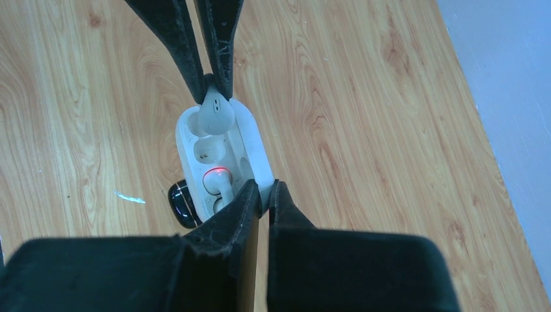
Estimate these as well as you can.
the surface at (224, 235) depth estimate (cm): 7.7
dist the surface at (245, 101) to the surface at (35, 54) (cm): 23.1
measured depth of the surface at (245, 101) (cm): 36.4
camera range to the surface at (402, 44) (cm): 48.5
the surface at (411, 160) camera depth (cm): 43.9
